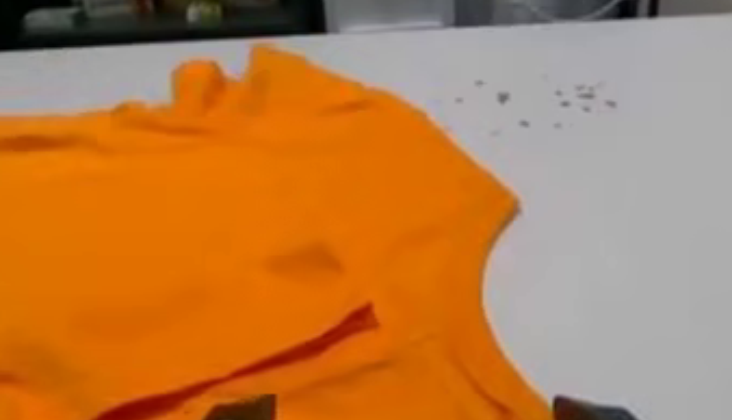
estimated depth of the surface at 202,286: 32 centimeters
camera-nearest of the surface at 252,105 and the surface at 670,334: the surface at 670,334
the surface at 191,284 z-depth: 33 centimeters
sensor-to-surface at 42,273 distance: 34 centimeters
depth of the surface at 581,96: 47 centimeters
distance camera to the surface at 219,70: 51 centimeters
